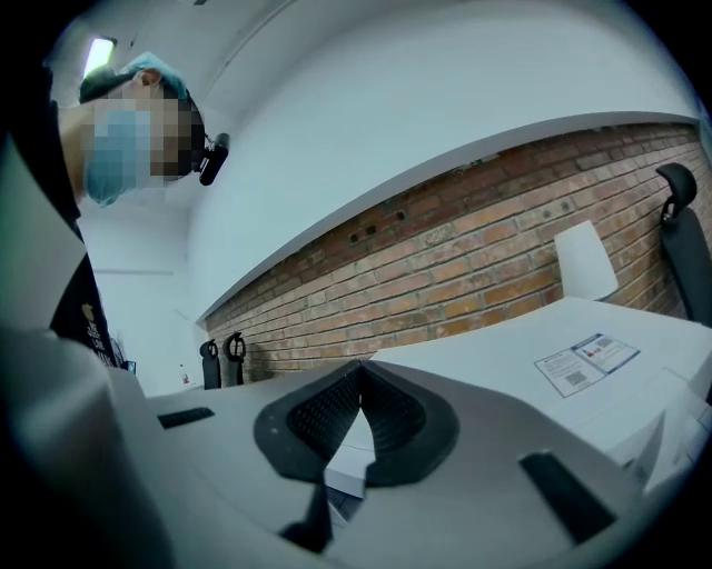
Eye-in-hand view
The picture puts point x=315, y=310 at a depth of 73.9 centimetres.
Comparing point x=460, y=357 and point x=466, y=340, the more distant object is point x=466, y=340.
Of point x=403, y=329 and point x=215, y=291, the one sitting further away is point x=215, y=291.
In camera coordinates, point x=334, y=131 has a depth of 51.7 centimetres.
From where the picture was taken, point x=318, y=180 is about 54.5 centimetres away.
